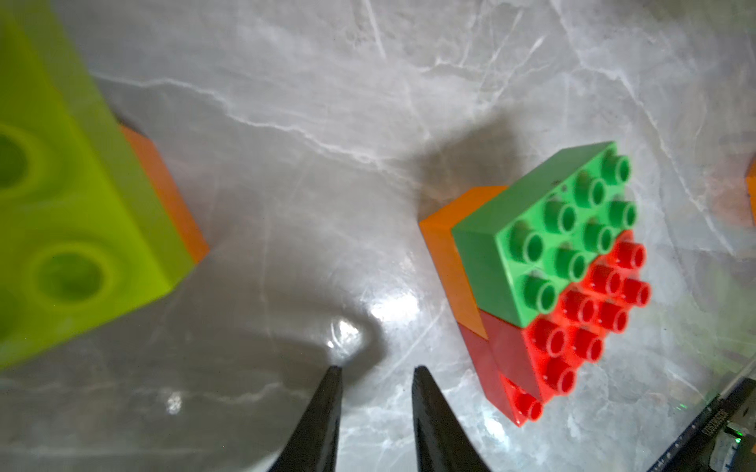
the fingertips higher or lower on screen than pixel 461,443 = higher
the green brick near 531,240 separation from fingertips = 0.069 m
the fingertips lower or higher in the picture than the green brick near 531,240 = lower
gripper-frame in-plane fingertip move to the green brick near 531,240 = right: 0.045 m and up: 0.052 m
